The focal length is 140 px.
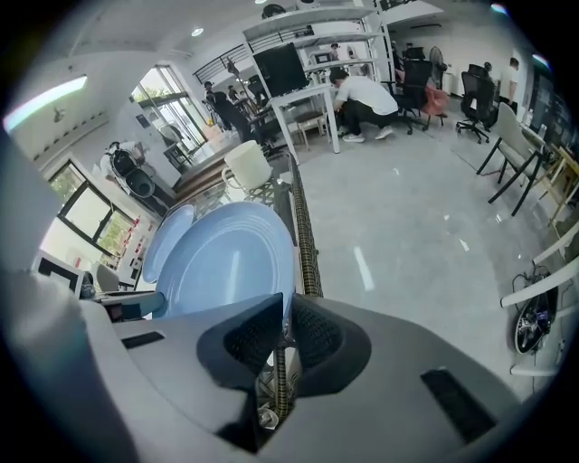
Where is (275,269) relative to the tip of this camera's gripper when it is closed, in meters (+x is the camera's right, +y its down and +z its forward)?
(-0.007, -0.012, 0.027)

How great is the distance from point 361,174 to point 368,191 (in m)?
0.222

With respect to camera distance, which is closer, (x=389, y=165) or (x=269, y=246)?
(x=269, y=246)

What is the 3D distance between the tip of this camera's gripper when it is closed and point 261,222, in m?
0.080

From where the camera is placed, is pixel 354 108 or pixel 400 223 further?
pixel 354 108

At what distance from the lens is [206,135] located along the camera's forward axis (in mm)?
4883

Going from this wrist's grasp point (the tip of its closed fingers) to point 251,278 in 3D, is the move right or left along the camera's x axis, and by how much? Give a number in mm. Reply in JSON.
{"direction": "left", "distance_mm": 36}

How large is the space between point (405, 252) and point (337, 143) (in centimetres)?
128.4

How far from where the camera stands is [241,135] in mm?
1394

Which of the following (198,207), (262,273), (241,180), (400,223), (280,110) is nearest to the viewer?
(262,273)

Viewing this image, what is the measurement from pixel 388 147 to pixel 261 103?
3.446 metres

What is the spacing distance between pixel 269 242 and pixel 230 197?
0.936ft

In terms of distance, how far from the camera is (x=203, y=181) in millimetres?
2285

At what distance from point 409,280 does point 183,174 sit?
14.585ft

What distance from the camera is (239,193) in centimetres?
35.9

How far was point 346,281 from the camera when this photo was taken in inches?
28.40

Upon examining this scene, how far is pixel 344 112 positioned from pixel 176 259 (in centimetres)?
191.4

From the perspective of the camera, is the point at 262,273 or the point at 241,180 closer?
the point at 262,273

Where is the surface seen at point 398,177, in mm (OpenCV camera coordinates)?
(945, -446, 961)

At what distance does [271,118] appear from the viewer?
144.2 cm

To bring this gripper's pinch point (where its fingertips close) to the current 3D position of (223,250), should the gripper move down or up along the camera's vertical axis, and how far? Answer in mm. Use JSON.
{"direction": "up", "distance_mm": 25}

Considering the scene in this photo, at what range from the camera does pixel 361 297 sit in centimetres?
64.8

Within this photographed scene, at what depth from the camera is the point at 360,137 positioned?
1.361m

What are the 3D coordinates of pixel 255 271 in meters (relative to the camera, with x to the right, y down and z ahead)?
(-0.037, 0.047, 0.144)

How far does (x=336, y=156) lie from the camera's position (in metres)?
1.384

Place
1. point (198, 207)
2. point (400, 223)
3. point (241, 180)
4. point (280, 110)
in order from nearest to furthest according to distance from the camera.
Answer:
point (241, 180) < point (198, 207) < point (400, 223) < point (280, 110)

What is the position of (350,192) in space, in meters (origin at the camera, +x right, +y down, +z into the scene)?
(0.501, -0.304, 1.051)
